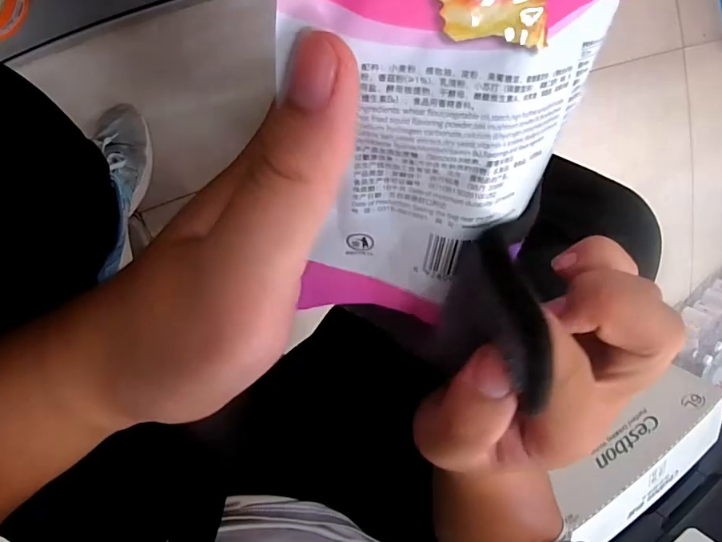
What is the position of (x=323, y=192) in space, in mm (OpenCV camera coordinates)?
(-8, -16, 103)

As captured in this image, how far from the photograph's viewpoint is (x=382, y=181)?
13.3 centimetres

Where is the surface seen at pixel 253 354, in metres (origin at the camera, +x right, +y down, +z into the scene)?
(-0.026, 0.020, 0.114)

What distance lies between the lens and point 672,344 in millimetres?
143

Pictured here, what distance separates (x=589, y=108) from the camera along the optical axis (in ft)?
3.028

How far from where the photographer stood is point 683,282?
1.311 m

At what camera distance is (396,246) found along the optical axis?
0.496ft

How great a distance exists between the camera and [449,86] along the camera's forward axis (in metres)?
0.111

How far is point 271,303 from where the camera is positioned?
4.37 inches

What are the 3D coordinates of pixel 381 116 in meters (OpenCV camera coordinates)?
(0.004, -0.037, 0.115)

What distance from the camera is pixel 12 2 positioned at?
41.1 centimetres

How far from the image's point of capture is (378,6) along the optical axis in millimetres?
94
